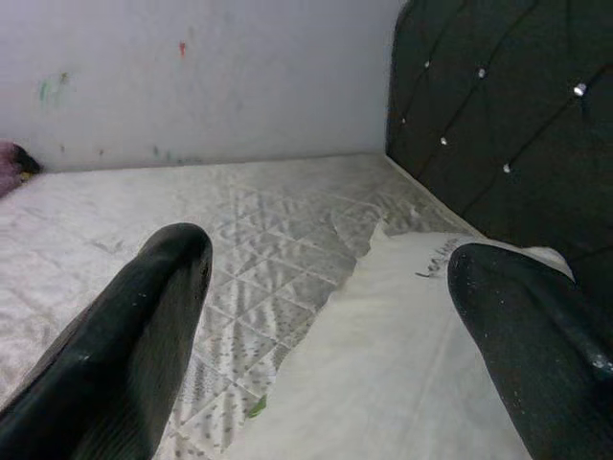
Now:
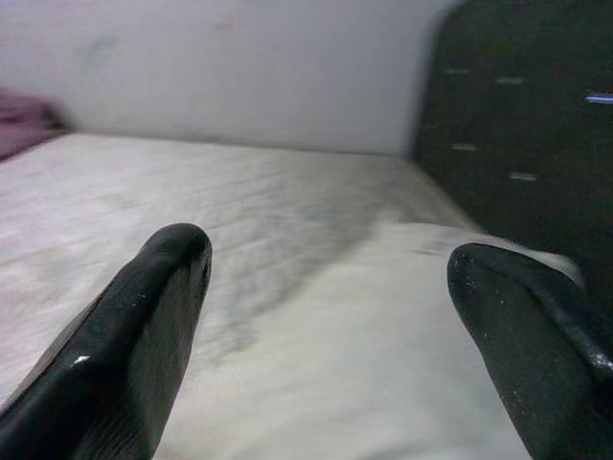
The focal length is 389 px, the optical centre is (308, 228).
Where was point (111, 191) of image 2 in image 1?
[96, 233]
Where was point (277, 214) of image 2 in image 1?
[269, 234]
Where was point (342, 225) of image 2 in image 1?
[336, 237]
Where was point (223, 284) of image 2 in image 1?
[228, 321]
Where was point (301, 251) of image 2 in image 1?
[300, 272]
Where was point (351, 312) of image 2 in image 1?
[369, 353]
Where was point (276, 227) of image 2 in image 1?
[271, 249]
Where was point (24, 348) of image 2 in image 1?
hidden
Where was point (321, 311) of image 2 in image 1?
[338, 355]
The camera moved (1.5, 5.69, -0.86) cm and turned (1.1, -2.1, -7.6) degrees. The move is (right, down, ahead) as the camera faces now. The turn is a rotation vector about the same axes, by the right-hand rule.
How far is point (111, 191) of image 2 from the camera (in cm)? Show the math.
Same point in image 1: (96, 233)
Lens distortion: small
Without the rotation = (96, 233) rotated by (-1.1, 2.1, 7.6) degrees = (115, 214)
Shift in y = 214 − 191 = 23 px
Pixels from centre = 214 − 228 = -14 px
Depth = (focal length × move down − pixels from centre × move ahead) / shift = (389 × 5.69 − (-14) × (-0.86)) / 23 = (2213.41 − 12.04) / 23 = 2201.37 / 23 = 95.7 cm
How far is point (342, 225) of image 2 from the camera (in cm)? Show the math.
Same point in image 1: (336, 237)
Lens distortion: small
Without the rotation = (336, 237) rotated by (-1.1, 2.1, 7.6) degrees = (348, 249)
Shift in y = 249 − 225 = 24 px
Pixels from centre = 249 − 228 = 21 px
Depth = (focal length × move down − pixels from centre × move ahead) / shift = (389 × 5.69 − 21 × (-0.86)) / 24 = (2213.41 − (-18.06)) / 24 = 2231.47 / 24 = 93.0 cm
